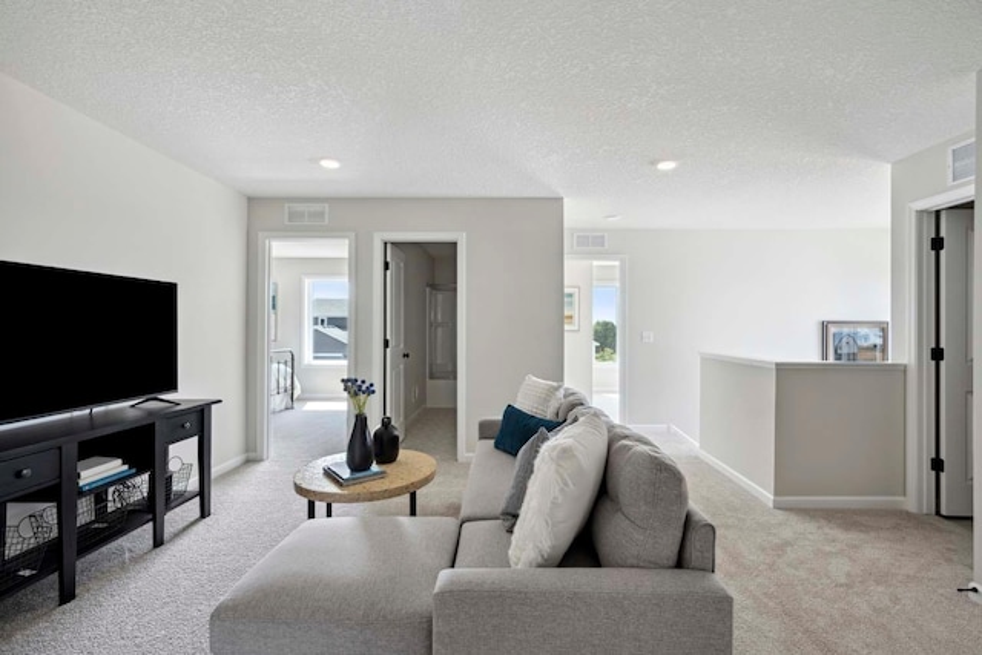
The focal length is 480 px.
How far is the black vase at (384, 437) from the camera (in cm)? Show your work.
Opposite edges: (385, 415), (385, 464)
True size ≈ 27.1 cm
Size in the image = 464 - 415 = 49 px
Distance = focal length · true size / size in the image = 480 · 27.1 / 49 = 265.5 cm
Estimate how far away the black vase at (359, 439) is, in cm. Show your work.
Opposite edges: (359, 412), (359, 473)
True size ≈ 30.6 cm
Size in the image = 473 - 412 = 61 px
Distance = focal length · true size / size in the image = 480 · 30.6 / 61 = 240.8 cm
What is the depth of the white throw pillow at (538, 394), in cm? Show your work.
Opposite edges: (518, 389), (561, 402)
True size ≈ 29.8 cm
Size in the image = √((561 - 518)² + (402 - 389)²) = 45 px
Distance = focal length · true size / size in the image = 480 · 29.8 / 45 = 317.9 cm
